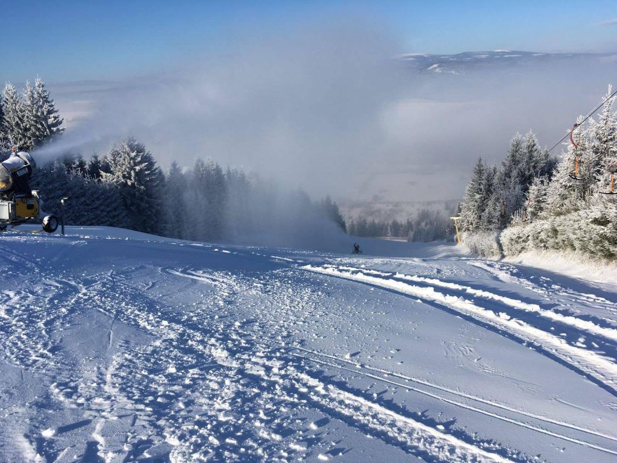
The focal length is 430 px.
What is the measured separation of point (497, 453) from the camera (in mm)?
3264

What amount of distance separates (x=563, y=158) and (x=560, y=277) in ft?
77.9

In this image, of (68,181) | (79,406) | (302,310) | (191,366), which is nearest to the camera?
(79,406)

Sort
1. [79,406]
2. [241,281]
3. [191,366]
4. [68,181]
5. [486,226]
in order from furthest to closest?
1. [486,226]
2. [68,181]
3. [241,281]
4. [191,366]
5. [79,406]

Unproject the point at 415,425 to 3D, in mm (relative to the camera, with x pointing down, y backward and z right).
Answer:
(1638, -3588, 902)

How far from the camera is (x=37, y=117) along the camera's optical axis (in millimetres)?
36312

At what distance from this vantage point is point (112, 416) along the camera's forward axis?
366 centimetres

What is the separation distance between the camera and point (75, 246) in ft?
38.5

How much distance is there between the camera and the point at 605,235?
41.8ft

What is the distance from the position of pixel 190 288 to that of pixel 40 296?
8.27 ft

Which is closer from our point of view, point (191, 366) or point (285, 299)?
point (191, 366)

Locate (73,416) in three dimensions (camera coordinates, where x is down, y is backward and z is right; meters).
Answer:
(1.59, -3.65, -2.02)

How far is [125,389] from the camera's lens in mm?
4133

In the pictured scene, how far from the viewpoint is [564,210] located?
55.1 ft

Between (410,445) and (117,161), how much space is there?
152 feet

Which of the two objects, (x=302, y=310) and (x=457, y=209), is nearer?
(x=302, y=310)

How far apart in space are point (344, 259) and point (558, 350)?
29.6 ft

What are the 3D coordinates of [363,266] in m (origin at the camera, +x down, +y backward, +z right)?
(1.01, -12.23, 1.58)

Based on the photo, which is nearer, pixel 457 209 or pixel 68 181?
pixel 68 181

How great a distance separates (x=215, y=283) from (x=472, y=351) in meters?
5.43

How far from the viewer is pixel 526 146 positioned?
44250 mm

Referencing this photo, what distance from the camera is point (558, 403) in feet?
13.3

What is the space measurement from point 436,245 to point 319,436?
53217 mm
